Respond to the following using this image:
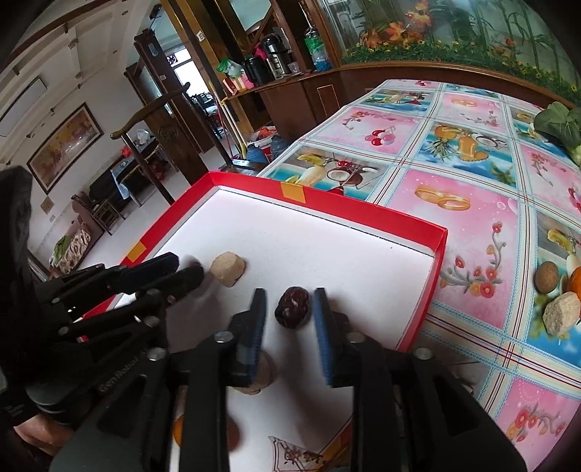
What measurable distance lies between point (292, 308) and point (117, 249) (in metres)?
3.077

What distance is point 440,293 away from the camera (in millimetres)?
115

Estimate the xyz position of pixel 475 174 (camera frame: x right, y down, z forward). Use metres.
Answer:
(0.188, -0.065, 0.158)

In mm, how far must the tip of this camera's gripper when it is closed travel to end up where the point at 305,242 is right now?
56

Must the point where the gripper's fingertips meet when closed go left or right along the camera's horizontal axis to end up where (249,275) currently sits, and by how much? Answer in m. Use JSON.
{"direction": "left", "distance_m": 0.031}

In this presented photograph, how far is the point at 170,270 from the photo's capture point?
158 millimetres

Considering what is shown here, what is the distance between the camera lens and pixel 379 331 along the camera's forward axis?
111 millimetres

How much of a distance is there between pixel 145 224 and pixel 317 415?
285.7 centimetres

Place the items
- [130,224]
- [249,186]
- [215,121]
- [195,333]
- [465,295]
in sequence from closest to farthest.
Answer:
[465,295] → [195,333] → [249,186] → [130,224] → [215,121]

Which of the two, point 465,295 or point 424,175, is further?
point 424,175

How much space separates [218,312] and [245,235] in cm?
7.5

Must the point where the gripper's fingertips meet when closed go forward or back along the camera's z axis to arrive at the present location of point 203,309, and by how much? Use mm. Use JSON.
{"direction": "forward", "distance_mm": 30}

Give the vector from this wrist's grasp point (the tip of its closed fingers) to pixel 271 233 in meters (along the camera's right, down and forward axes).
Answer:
(-0.015, -0.042, 0.062)

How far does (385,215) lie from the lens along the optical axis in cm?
13.5

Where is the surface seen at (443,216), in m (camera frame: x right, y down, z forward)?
(0.125, -0.018, 0.148)

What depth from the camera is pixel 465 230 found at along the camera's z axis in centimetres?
13.2

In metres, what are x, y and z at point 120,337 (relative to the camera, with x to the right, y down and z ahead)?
(-0.078, 0.046, 0.074)

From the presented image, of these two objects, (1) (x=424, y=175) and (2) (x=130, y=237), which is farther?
(2) (x=130, y=237)

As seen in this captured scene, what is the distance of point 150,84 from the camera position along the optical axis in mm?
2816

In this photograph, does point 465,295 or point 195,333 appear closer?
point 465,295

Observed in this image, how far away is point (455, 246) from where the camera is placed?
0.129m

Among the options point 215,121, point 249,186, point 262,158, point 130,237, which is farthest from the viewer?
point 215,121

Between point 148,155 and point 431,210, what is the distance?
12.586 feet

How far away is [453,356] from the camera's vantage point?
87 millimetres

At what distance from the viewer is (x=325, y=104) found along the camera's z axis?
120.8cm

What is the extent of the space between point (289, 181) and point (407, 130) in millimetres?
183

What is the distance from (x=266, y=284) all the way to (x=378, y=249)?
0.271 feet
